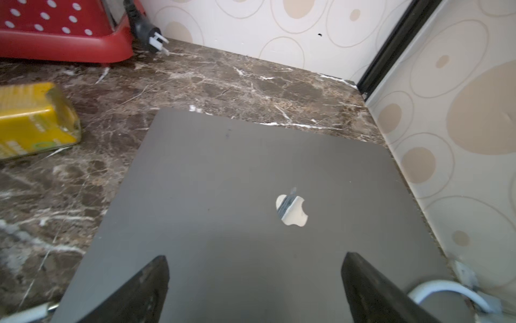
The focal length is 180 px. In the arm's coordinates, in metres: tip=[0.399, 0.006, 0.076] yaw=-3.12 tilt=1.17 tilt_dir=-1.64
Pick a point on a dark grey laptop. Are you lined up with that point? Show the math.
Dark grey laptop: pixel (255, 269)
Going straight down, the gripper lands at: (243, 280)
Error right in the picture ≈ 0.009 m
Error up in the picture ≈ 0.008 m
Picture right, in the arm's axes = (cos(yaw), sin(yaw)) = (cos(-3.12), sin(-3.12)) = (-1.000, -0.022)
Picture up, in the arm's axes = (-sin(yaw), cos(yaw)) = (0.022, -1.000)
Move = error right · picture right + error up · picture up = 0.009 · (-1.000, -0.022) + 0.008 · (0.022, -1.000) = (-0.009, -0.008) m
Goal = tip + move = (0.399, 0.006) + (-0.009, -0.008) = (0.390, -0.002) m
Distance to move = √((-0.009)² + (-0.008)²) = 0.012 m
Lined up (within 0.02 m)? 0.012 < 0.02, so yes
